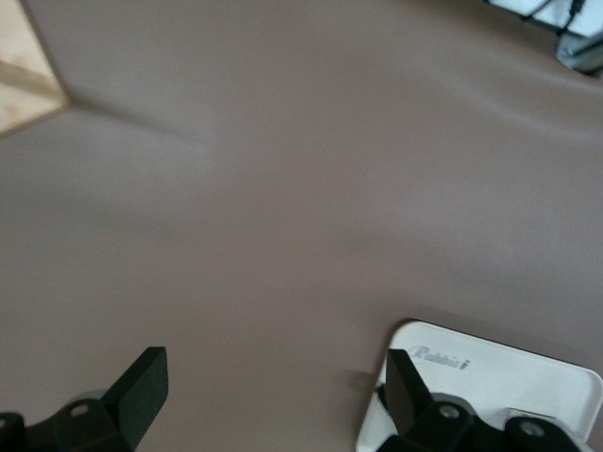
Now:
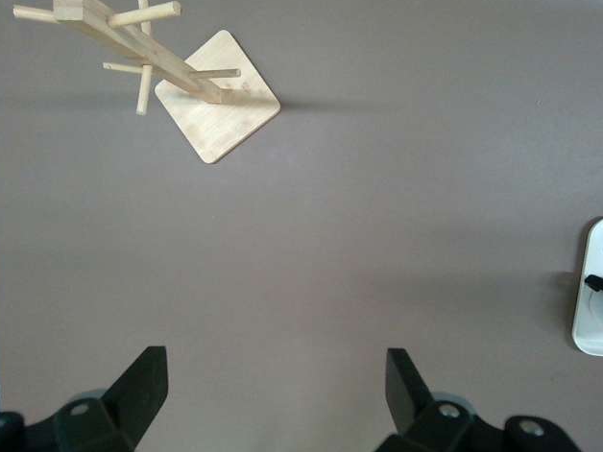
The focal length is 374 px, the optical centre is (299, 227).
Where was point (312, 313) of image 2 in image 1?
[63, 369]
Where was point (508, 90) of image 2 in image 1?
[341, 153]
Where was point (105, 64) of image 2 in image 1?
out of view
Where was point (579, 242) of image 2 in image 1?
[384, 341]
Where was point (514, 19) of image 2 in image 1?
[361, 74]
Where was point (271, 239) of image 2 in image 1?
[24, 267]
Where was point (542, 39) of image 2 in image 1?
[386, 106]
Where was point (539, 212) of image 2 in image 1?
[349, 300]
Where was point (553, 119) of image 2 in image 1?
[383, 199]
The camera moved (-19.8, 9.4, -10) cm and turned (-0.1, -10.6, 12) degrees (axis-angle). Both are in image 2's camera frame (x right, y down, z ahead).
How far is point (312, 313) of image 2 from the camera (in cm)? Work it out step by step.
Same point in image 1: (63, 369)
Lens distortion: small
Corrected for the turn = (63, 369) rotated by (0.1, 10.6, -12) degrees = (181, 392)
Shift in x = 181 − 312 = -131 px
Pixels from centre = 181 − 299 = -118 px
Depth = (focal length × move right − pixels from centre × move ahead) / shift = (374 × (-19.8) − (-118) × (-10)) / (-131) = (-7405.2 − 1180) / (-131) = -8585.2 / (-131) = 65.5 cm
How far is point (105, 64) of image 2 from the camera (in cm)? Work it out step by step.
Same point in image 1: out of view, so can't triangulate
Estimated depth ≈ 46.5 cm
